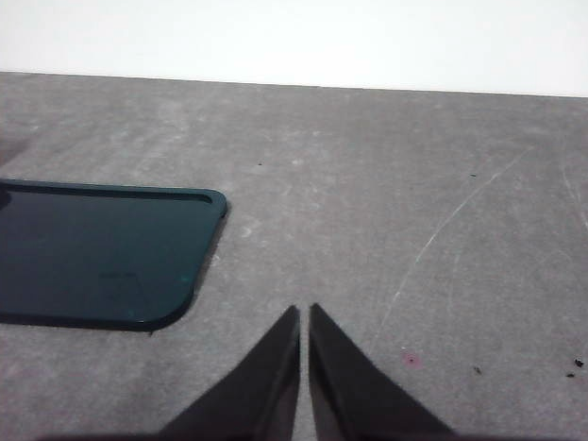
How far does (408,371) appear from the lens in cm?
24.2

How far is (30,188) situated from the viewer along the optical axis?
40.0 centimetres

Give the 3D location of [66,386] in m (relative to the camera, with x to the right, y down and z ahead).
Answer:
(-0.123, 0.090, 0.234)

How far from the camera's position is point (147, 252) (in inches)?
12.76

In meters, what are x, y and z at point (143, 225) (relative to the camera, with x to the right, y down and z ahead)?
(-0.124, 0.004, 0.354)

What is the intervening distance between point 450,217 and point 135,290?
0.866 ft

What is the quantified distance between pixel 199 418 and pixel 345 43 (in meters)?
0.652

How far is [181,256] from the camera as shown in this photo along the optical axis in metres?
0.321

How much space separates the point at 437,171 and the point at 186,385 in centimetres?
33.1

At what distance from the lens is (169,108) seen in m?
0.593

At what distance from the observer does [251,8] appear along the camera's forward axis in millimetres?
630

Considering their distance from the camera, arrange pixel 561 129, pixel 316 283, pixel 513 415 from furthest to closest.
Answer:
1. pixel 561 129
2. pixel 316 283
3. pixel 513 415

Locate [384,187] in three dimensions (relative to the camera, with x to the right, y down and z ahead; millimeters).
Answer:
(89, -33, 417)

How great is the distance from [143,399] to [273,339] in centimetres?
16.2

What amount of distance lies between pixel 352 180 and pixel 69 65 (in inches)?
21.71

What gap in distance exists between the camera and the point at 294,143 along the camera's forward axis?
504mm

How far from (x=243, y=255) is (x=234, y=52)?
44.9cm

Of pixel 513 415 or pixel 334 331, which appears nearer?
pixel 334 331

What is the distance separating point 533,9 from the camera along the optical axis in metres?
0.591

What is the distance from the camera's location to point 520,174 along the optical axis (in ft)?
1.455

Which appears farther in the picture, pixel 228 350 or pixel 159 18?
pixel 159 18

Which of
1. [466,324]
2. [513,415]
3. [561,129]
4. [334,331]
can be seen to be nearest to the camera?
[334,331]

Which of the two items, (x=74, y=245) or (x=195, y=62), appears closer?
(x=74, y=245)
